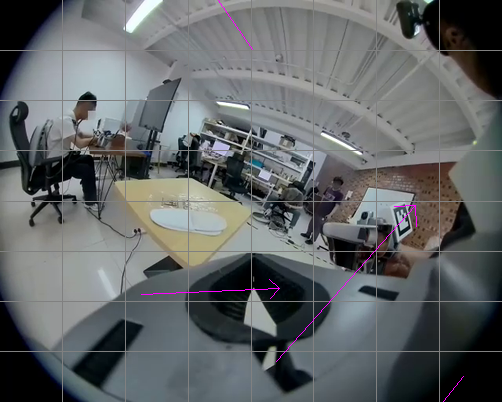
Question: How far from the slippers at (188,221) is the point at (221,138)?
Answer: About 3.9 m.

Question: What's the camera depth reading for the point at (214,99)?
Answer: I'd say 3.7 m.

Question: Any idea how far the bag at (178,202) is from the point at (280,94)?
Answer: Around 3.3 m.

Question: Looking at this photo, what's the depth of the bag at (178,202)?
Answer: Close to 0.5 m.

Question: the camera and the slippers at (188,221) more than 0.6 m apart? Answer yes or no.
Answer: no

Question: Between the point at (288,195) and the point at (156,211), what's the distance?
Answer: Approximately 2.4 m.

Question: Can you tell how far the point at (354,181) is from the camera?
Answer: It's roughly 3.1 m from the lens.

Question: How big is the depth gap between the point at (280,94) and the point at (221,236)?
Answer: That's about 1.9 m.

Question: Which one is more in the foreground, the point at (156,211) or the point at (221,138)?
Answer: Should be the point at (156,211).

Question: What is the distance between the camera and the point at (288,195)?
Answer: Roughly 2.5 m from the viewpoint.

